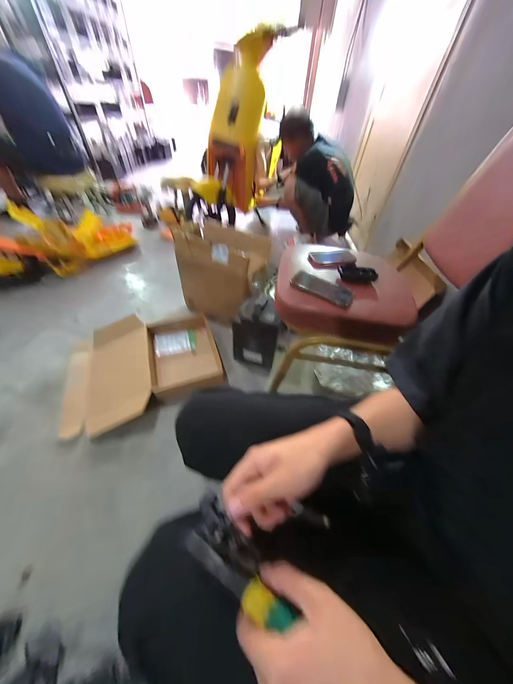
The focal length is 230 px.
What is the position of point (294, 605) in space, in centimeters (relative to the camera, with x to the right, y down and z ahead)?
(3.0, 20.9, 17.9)

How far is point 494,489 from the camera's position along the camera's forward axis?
27.6cm

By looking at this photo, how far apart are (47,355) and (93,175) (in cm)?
180.2

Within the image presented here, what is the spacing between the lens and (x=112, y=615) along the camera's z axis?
515 mm

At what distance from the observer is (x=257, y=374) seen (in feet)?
3.24

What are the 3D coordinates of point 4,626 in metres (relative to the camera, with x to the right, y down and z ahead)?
(-0.556, 0.629, 0.498)

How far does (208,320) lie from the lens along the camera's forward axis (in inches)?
44.95

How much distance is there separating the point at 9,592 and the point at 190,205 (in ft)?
8.03

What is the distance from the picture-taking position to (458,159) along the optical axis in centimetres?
130.4

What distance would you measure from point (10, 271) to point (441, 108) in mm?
2441

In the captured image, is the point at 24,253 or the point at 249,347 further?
the point at 24,253

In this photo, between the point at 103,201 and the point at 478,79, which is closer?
the point at 478,79

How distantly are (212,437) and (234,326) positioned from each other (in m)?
0.54

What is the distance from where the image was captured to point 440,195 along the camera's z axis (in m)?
1.42

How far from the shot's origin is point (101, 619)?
509 mm

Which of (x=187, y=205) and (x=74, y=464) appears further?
(x=187, y=205)

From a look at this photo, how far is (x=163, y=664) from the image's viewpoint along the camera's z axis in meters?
0.23

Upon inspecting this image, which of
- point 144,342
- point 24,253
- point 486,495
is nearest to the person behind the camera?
point 486,495

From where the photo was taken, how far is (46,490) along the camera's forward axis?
0.70 metres

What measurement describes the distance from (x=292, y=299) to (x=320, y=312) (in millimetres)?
77

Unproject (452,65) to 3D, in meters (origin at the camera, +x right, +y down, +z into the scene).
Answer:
(0.838, -1.182, 0.963)

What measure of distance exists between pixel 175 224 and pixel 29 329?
171.8cm

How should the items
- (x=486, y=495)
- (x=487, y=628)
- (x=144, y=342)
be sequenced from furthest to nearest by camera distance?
1. (x=144, y=342)
2. (x=486, y=495)
3. (x=487, y=628)
